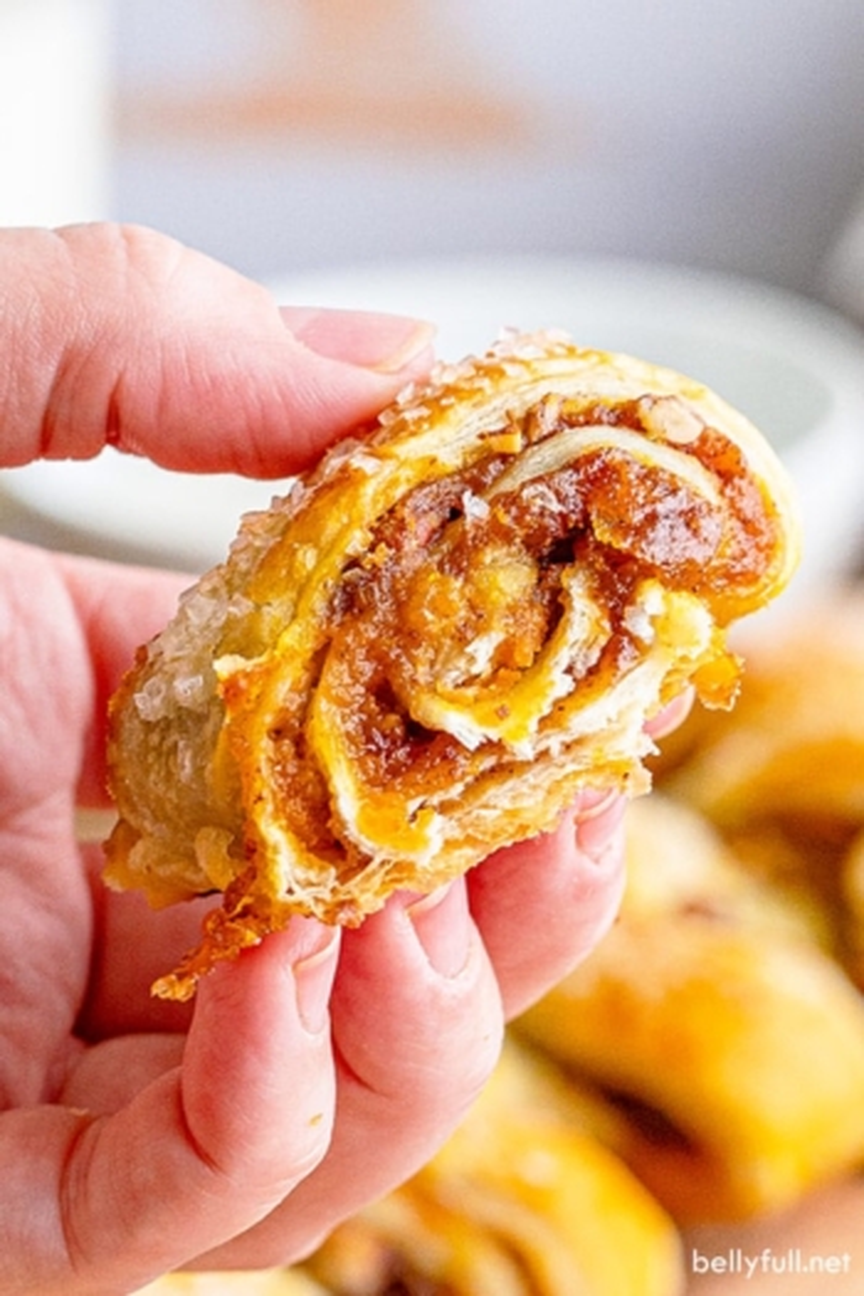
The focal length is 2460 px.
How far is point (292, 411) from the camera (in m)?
0.241
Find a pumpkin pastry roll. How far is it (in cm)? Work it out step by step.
Location: (443, 640)
Edge pixels: (112, 882), (739, 418)
Apparent span = √((739 - 112)² + (882 - 418)²) = 780 px
Physical span ≈ 6.8 cm
Depth = focal length × physical span / apparent span = 2460 × 6.8 / 780 = 21.4 cm
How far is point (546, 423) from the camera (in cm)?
21.8
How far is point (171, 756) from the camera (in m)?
0.221
